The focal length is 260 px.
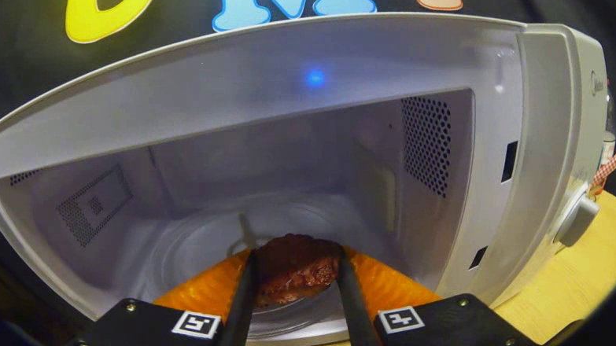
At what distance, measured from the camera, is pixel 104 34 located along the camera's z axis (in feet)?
1.08

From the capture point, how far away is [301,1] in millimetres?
395

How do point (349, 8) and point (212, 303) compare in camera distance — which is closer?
point (212, 303)

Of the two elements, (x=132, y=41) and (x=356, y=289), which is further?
(x=132, y=41)

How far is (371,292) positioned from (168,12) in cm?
56.3

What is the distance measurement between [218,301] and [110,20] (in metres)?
0.60

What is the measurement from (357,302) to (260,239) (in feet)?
0.59

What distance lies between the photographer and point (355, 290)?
0.10 metres

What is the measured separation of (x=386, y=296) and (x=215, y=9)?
537 millimetres

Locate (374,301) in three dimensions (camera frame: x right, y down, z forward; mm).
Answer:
(28, 63, 94)

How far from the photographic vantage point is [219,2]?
364mm

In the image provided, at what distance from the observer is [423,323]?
2.62 inches

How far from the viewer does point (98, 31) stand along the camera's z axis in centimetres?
31.9

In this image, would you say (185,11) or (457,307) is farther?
(185,11)

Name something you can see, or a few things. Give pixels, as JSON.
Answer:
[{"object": "food", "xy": [295, 268]}, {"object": "microwave", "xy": [271, 92]}]

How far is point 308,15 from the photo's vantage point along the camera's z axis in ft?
1.35

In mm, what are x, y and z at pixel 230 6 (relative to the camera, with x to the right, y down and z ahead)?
(-145, -357, 373)

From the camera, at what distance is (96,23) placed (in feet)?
1.01
